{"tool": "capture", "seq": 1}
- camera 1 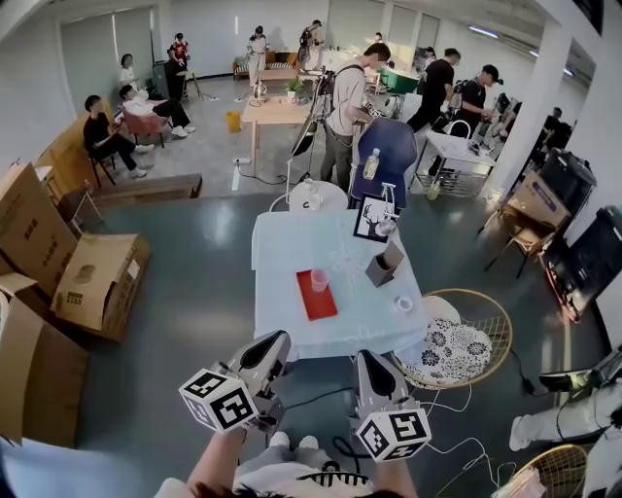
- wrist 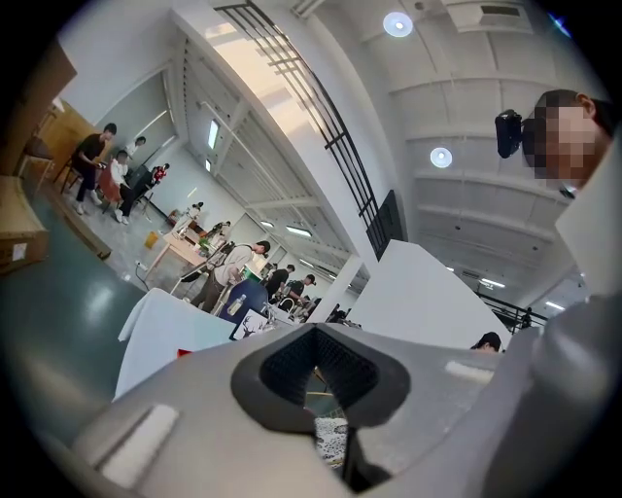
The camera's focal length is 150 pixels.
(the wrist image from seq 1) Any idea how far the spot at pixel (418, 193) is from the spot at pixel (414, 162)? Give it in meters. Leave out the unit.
1.14

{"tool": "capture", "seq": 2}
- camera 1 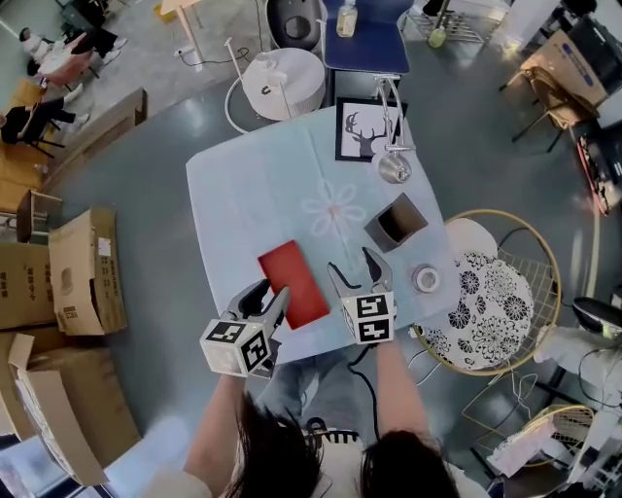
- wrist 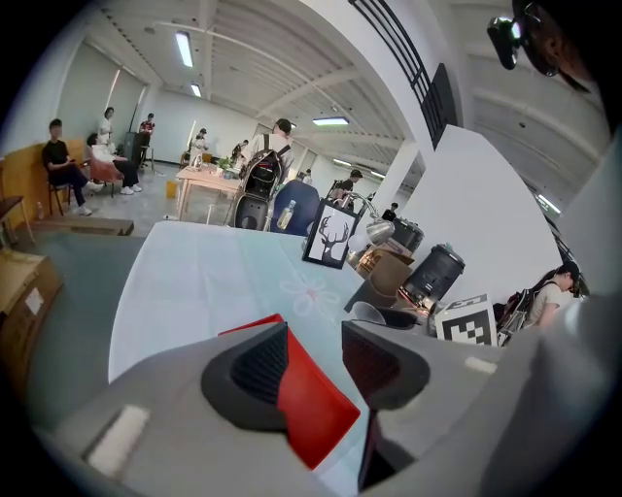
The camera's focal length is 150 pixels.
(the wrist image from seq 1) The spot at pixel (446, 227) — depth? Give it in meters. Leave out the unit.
4.25

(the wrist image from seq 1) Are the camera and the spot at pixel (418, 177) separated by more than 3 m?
yes

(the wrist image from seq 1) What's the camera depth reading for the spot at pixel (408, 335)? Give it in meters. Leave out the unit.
2.31

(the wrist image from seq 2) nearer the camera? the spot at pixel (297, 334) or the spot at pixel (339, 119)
spot at pixel (297, 334)

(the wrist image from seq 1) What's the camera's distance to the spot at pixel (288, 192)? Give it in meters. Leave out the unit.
3.15

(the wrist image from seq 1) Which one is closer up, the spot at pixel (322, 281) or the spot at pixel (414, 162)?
spot at pixel (414, 162)

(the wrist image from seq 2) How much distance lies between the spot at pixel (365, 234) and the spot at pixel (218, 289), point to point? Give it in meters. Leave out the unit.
0.34

